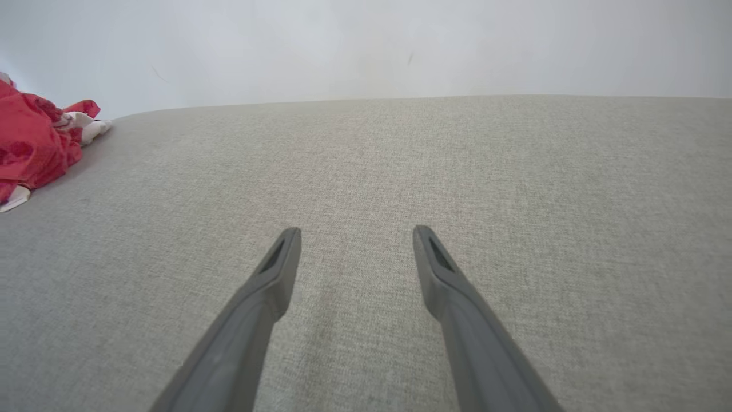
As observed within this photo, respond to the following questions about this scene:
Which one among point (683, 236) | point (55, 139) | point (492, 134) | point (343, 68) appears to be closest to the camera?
point (683, 236)

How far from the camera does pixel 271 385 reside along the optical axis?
11.6 cm

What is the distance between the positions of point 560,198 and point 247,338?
0.174m

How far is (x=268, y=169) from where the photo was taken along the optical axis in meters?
0.226

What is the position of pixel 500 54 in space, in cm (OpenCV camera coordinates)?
(20.6, -26.9, 43.1)

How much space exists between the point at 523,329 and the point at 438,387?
0.043 m

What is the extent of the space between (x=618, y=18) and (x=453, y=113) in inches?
13.05

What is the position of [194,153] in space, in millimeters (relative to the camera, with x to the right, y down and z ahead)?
(-168, -71, 268)

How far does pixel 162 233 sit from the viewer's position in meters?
0.188

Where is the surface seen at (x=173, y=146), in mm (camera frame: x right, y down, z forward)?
(-204, -85, 289)

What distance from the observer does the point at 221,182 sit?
22.1 centimetres

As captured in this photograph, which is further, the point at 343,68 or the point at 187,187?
the point at 343,68

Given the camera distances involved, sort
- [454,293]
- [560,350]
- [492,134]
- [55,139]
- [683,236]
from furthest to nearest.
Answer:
[55,139] > [492,134] > [683,236] > [560,350] > [454,293]

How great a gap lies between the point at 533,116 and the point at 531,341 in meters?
0.207

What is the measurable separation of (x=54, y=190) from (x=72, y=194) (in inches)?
1.65

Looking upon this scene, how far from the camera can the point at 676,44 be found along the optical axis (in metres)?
0.360

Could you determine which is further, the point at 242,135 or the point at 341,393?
the point at 242,135

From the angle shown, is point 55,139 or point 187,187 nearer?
point 187,187

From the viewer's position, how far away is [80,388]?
127mm

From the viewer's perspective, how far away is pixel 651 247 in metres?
0.131

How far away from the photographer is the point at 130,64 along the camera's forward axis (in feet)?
2.048

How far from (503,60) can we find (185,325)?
527mm

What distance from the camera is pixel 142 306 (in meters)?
0.151
